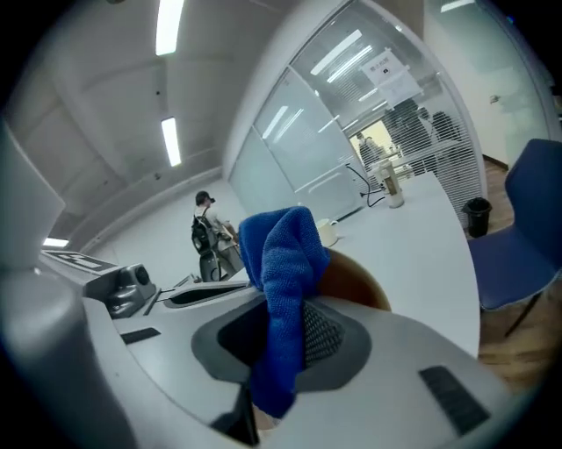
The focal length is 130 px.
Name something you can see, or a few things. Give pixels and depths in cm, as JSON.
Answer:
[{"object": "blue cloth", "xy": [281, 255], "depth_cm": 9.1}]

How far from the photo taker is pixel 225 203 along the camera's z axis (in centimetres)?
330.5

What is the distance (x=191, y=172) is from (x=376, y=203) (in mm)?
3740

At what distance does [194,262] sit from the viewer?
269.9 centimetres

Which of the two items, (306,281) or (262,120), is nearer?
(306,281)

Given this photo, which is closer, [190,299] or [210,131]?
[190,299]

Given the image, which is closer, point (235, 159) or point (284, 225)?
point (284, 225)

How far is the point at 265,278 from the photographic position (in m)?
0.090

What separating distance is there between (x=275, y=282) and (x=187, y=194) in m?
3.792

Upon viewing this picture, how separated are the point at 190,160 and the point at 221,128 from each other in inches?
39.82

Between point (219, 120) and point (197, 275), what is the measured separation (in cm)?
342.0

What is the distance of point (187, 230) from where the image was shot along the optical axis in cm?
275.7

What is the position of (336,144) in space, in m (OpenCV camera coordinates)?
(0.542, -0.832, 1.194)

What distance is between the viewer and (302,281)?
0.088 metres

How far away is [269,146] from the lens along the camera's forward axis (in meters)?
1.812

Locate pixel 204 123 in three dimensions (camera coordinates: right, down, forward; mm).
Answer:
(-1585, -2025, 2024)

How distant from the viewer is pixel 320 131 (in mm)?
1235

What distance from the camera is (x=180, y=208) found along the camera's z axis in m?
2.751
